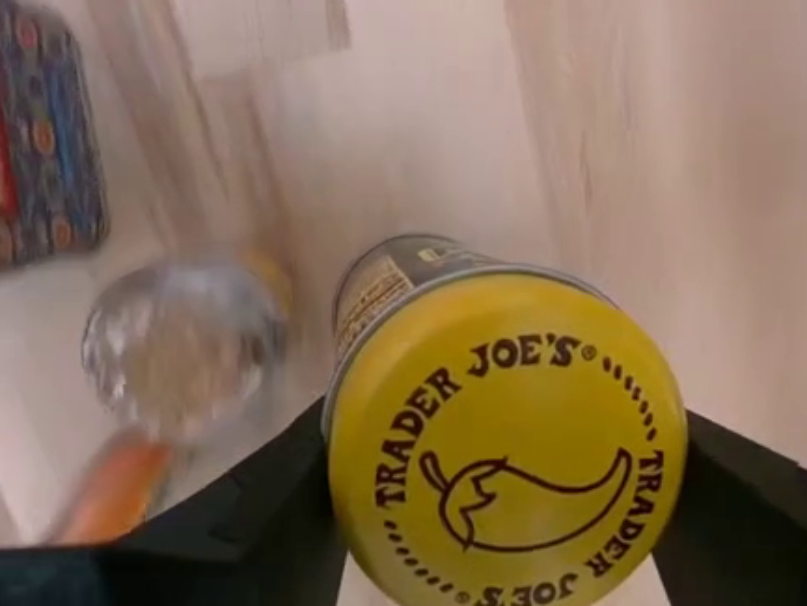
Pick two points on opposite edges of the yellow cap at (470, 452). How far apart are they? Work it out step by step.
Physical size: about 4.6 cm
Edges: (330, 452), (684, 452)
Size in pixels = 684 - 330 = 354 px
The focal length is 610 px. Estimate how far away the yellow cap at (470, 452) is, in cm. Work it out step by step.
Depth = focal length * physical size / size in pixels = 610 * 4.6 / 354 = 7.9 cm
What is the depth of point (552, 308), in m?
0.074
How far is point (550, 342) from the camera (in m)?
0.074
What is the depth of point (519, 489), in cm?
7.6
